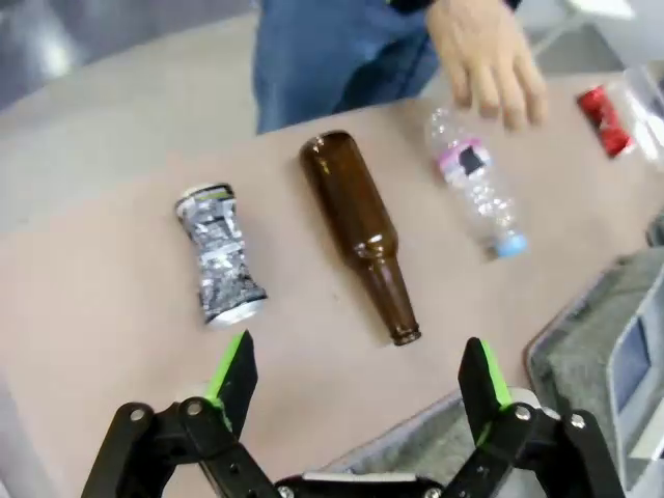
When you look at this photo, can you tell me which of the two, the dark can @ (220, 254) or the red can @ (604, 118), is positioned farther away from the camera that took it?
The red can.
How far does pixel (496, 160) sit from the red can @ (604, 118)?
28.0cm.
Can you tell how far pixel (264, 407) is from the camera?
30.0cm.
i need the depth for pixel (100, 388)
26.9cm.
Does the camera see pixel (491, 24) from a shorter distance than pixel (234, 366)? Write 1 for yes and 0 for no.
0
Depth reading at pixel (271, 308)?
32.3cm.
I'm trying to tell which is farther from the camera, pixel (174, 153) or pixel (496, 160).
Pixel (174, 153).
